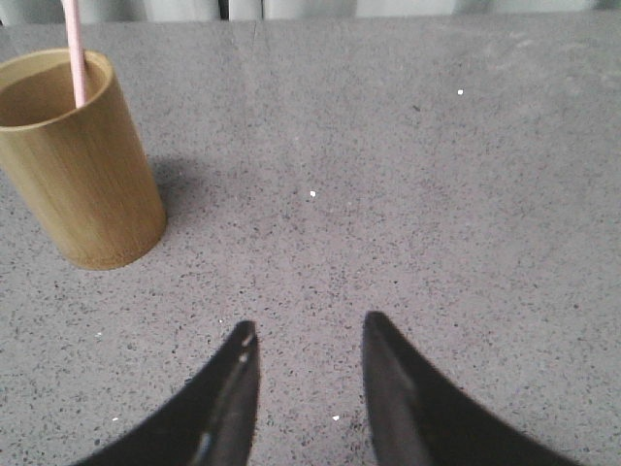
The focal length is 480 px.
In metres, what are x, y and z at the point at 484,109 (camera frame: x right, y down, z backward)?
(0.169, -0.107, -0.459)

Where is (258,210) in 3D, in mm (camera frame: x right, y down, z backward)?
(-39, -9, -379)

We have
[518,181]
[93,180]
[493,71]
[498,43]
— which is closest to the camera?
[93,180]

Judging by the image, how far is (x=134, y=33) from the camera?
56.8cm

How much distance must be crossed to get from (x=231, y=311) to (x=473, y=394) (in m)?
0.158

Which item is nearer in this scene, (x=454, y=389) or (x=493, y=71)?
(x=454, y=389)

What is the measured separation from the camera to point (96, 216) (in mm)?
300

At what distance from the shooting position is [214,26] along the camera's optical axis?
0.575 m

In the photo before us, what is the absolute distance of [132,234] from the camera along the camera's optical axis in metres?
0.328

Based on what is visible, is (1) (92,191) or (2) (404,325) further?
(2) (404,325)

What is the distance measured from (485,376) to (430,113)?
26.0 cm

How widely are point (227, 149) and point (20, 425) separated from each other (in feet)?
0.837

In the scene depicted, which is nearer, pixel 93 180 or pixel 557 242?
pixel 93 180

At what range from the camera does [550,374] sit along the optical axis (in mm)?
287

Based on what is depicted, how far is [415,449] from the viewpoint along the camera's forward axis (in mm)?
66

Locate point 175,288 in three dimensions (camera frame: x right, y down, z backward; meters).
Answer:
(-0.091, 0.046, -0.330)

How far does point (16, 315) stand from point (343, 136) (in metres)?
0.291

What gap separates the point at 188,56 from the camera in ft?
1.743

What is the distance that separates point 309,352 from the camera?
0.299m

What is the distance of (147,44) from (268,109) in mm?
191

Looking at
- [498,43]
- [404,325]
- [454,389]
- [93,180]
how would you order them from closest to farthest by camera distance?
[454,389], [93,180], [404,325], [498,43]

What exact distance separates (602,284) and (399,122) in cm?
21.5

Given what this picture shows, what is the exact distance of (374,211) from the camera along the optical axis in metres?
0.376
